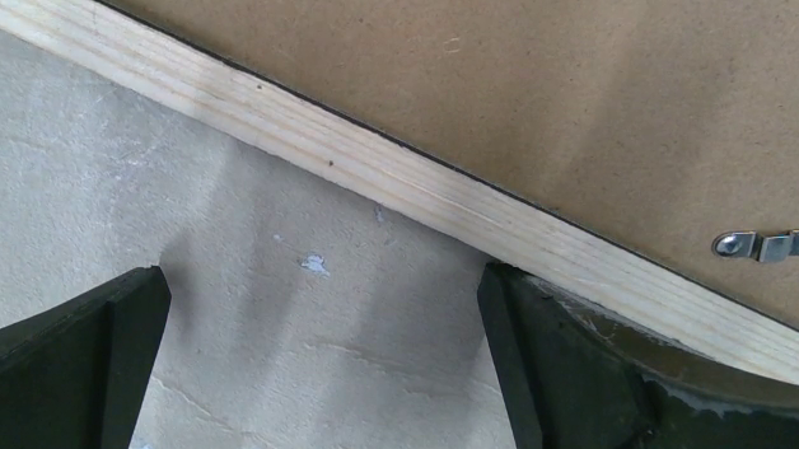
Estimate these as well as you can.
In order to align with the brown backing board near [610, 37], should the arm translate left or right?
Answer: Right
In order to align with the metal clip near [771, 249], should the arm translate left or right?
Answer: Right
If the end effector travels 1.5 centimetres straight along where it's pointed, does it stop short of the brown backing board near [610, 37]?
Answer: Yes
